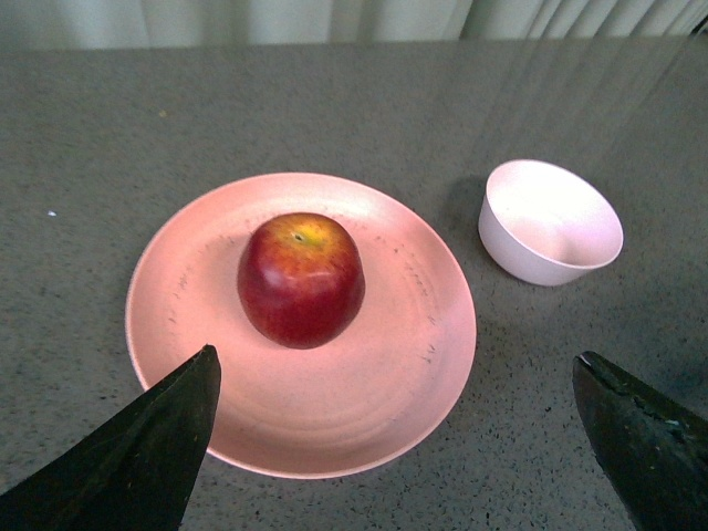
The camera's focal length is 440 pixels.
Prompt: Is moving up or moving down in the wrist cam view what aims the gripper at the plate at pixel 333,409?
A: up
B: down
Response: B

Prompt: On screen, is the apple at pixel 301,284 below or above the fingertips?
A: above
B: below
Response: A

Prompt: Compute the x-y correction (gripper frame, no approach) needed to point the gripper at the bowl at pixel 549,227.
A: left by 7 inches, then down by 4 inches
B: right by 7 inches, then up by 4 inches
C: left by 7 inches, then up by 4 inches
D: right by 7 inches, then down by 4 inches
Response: D

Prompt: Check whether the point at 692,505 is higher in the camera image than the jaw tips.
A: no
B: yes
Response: A

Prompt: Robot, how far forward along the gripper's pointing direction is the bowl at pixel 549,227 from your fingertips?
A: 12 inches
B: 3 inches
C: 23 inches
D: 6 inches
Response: A

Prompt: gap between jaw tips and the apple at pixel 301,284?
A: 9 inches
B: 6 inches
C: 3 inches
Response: B

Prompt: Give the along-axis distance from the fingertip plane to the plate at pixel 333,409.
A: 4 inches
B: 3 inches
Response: A

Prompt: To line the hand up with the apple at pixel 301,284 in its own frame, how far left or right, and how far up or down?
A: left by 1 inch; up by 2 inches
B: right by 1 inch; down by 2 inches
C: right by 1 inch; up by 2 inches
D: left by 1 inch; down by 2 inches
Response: D

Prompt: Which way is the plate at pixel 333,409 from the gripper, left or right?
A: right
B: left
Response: B

